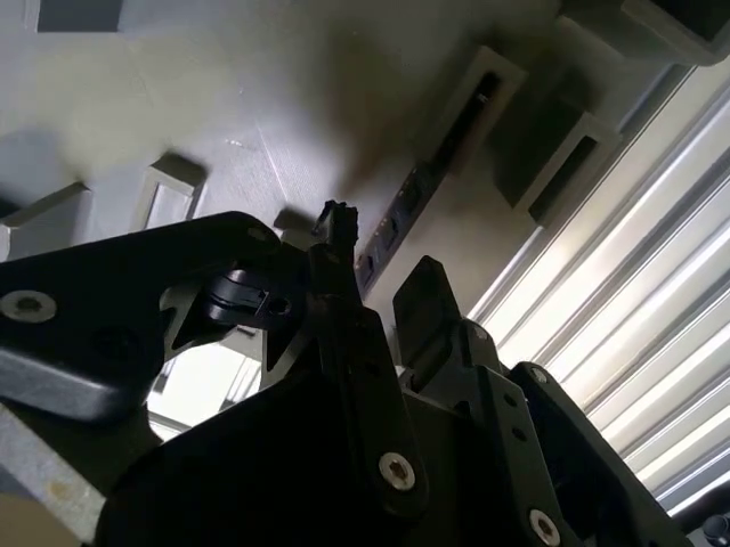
**Question:** Say the depth of the spot at (49, 270). Reply in plain English.
**Answer:** The range from the camera to the spot at (49, 270) is 73 mm.

**Question:** Work out how far the spot at (698, 55) is from the camera's viewpoint. Reply in plain English.
**Answer:** Relative to the camera, the spot at (698, 55) sits at a depth of 109 mm.

**Question:** Say the depth of the spot at (57, 321). Reply in plain English.
**Answer:** The photo places the spot at (57, 321) at a depth of 66 mm.

**Question:** Could you check if the spot at (67, 365) is closer to the camera than 30 mm? Reply YES or NO.
**Answer:** NO

**Question:** Is the spot at (380, 67) set back farther from the camera than the spot at (370, 426)? Reply YES or NO.
**Answer:** YES

**Question:** What's the distance to the spot at (582, 56) from the camera position? Reply in plain English.
**Answer:** The distance between the lens and the spot at (582, 56) is 142 mm.

